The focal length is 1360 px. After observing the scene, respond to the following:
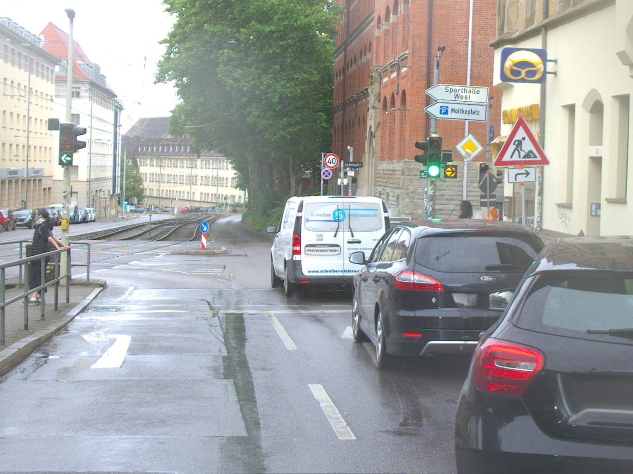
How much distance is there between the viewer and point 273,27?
7567cm

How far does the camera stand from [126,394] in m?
11.4

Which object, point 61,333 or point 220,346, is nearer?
point 220,346

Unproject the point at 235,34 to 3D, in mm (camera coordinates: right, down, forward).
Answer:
(-4606, -11483, 77293)

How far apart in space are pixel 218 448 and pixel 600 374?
3.87 meters

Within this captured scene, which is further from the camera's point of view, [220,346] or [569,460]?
[220,346]

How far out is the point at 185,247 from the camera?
45.4 m

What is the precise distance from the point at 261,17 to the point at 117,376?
67526 mm

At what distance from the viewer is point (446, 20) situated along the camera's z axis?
5290 centimetres

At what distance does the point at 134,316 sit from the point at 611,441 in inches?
595

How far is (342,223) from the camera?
77.2 feet

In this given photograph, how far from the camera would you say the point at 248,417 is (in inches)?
405

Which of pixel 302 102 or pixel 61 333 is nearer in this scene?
pixel 61 333

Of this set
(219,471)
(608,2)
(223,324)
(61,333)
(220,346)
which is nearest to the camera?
(219,471)

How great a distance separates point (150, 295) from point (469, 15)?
30.7 metres

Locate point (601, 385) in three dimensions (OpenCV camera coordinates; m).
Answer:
(1.15, 0.60, 5.47)

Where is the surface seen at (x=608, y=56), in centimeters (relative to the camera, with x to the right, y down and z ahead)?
(512, -316, 2380)

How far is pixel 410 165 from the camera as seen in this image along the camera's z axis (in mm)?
55420

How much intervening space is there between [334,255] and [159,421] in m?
13.7

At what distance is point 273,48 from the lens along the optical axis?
76357 millimetres

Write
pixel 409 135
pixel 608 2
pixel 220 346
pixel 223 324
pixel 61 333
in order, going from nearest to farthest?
pixel 220 346
pixel 61 333
pixel 223 324
pixel 608 2
pixel 409 135

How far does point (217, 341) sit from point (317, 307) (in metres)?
6.87

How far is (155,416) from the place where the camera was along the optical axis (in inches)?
401
